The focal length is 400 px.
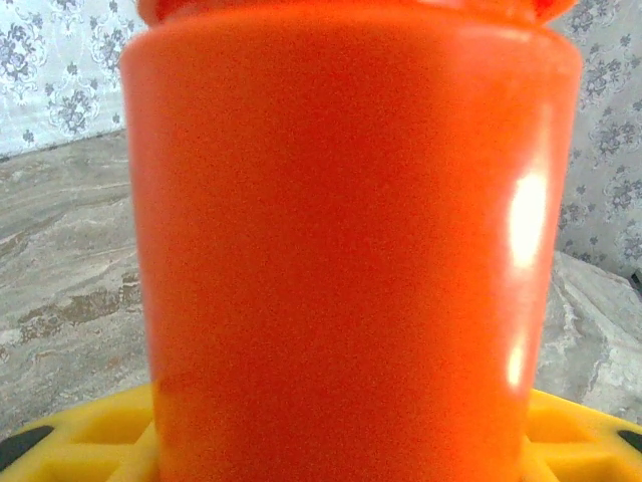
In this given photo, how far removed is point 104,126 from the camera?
495 millimetres

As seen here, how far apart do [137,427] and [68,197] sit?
37.2 centimetres

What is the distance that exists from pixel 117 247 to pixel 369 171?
340mm

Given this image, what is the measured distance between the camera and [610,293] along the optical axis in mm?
509

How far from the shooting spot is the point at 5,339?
0.774 ft

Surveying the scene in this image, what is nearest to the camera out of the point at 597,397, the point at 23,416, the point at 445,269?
the point at 445,269

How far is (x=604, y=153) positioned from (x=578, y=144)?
3.7cm

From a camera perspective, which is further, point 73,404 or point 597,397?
point 597,397

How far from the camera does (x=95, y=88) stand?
462 mm

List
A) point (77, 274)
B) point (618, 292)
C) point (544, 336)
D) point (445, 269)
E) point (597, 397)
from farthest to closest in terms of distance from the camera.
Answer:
point (618, 292)
point (544, 336)
point (597, 397)
point (77, 274)
point (445, 269)

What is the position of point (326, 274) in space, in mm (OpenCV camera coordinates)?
(0, 4, 43)

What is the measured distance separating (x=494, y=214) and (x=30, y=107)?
1.645ft

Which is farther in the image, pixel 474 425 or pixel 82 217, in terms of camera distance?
pixel 82 217

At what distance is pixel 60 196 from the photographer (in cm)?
36.5

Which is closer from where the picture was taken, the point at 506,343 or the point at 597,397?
the point at 506,343

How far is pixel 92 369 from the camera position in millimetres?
236

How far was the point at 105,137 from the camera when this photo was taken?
0.49 m

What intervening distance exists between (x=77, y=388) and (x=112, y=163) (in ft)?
0.97

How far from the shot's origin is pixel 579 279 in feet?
1.70

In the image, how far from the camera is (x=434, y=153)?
40mm

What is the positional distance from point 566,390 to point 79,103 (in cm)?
58.0

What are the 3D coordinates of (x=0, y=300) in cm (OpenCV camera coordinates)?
(-21.5, 3.9, 25.7)

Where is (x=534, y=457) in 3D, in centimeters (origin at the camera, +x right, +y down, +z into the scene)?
(3.0, 3.1, 5.7)
